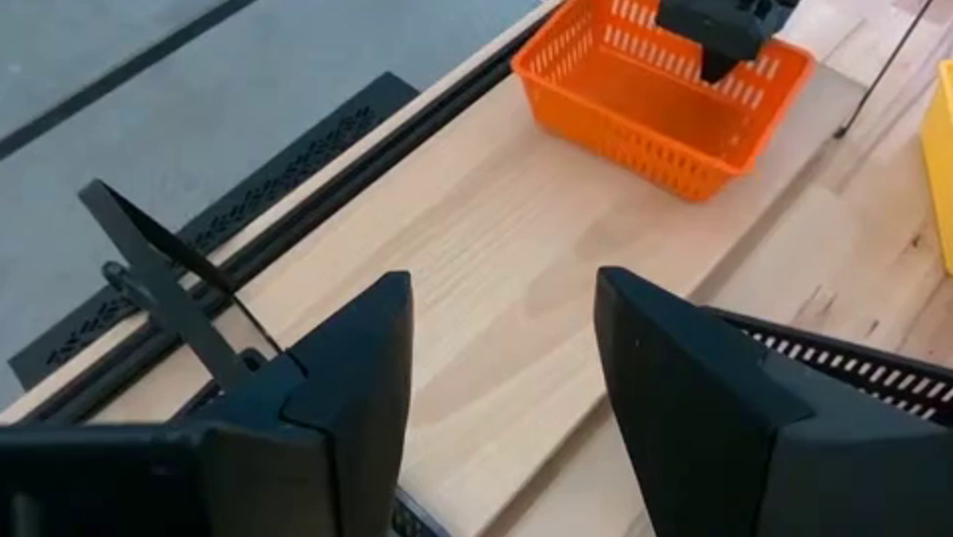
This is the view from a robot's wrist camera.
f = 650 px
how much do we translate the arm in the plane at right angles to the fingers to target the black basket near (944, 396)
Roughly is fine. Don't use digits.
twenty-six centimetres right; seventeen centimetres down

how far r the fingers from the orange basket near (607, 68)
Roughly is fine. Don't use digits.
forty centimetres

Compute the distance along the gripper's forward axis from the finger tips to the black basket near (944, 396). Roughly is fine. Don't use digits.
nineteen centimetres

